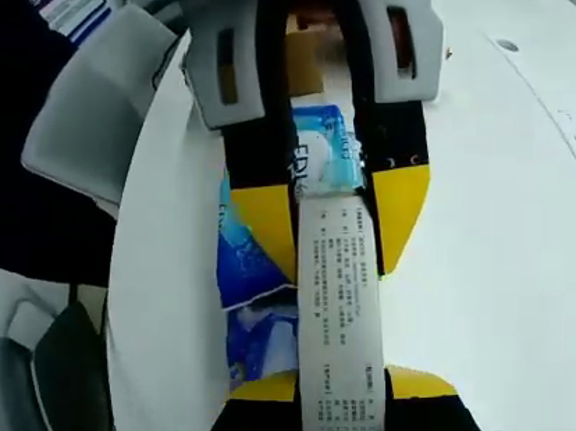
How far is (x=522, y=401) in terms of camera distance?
0.454ft

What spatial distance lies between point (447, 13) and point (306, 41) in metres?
0.36

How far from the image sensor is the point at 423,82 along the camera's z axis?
81 millimetres

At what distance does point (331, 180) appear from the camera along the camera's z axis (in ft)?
0.74

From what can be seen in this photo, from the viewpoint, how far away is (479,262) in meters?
0.20

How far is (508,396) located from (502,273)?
0.11 metres

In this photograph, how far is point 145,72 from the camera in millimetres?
478

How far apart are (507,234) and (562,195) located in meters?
0.10

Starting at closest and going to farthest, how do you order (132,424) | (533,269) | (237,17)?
(237,17)
(533,269)
(132,424)

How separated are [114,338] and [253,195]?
274 millimetres

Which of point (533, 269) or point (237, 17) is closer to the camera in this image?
point (237, 17)

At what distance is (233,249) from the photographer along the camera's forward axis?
222 millimetres

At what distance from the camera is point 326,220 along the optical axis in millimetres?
110

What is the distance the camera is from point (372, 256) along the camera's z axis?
10.0cm

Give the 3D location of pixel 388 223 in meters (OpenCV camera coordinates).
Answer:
(0.037, 0.003, 0.103)

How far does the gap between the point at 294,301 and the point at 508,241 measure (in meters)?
0.19

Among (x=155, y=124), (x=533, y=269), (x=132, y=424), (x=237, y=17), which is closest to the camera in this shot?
(x=237, y=17)

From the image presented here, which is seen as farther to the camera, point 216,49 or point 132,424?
point 132,424

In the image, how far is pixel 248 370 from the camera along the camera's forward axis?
0.17 meters

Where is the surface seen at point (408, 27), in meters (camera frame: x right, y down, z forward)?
(0.036, -0.064, 0.076)

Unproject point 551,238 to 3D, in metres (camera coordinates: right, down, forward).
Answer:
(0.240, 0.015, 0.189)

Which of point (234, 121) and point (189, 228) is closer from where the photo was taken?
point (234, 121)

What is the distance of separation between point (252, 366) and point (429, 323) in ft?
0.44
